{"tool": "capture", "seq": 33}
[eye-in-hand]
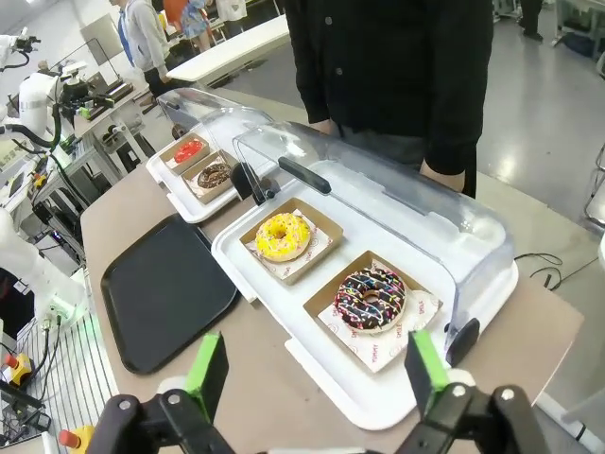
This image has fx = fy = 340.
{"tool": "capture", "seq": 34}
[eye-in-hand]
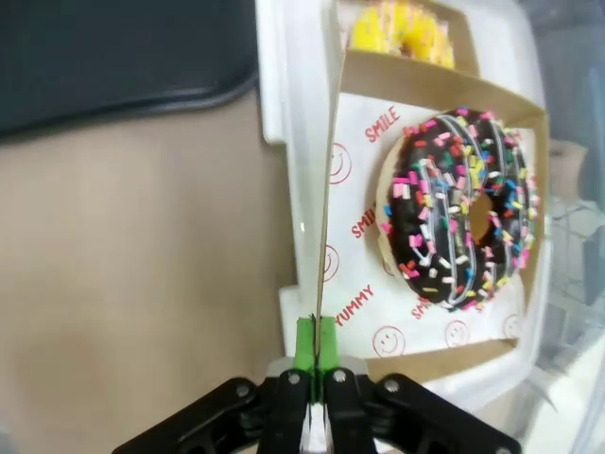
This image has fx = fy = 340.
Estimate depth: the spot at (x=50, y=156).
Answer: It's about 19.8 centimeters away.
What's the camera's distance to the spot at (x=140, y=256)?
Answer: Depth: 22.2 centimeters.
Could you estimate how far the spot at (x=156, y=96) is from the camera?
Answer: It's about 19.7 centimeters away.
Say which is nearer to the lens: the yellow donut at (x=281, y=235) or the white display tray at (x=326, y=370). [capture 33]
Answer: The white display tray is nearer.
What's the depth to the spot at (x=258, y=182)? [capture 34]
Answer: The spot at (x=258, y=182) sits about 22.5 centimeters away.
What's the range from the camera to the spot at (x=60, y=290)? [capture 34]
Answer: 21.5 centimeters.
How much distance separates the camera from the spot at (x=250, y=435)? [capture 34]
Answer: Around 9.2 centimeters.
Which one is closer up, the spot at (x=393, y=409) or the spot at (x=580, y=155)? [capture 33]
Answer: The spot at (x=393, y=409) is closer to the camera.
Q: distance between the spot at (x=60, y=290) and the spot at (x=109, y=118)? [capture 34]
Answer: roughly 13.2 centimeters
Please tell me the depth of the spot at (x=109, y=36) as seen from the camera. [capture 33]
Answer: Roughly 378.9 centimeters.
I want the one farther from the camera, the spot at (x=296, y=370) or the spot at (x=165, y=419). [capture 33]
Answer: The spot at (x=296, y=370) is the more distant one.
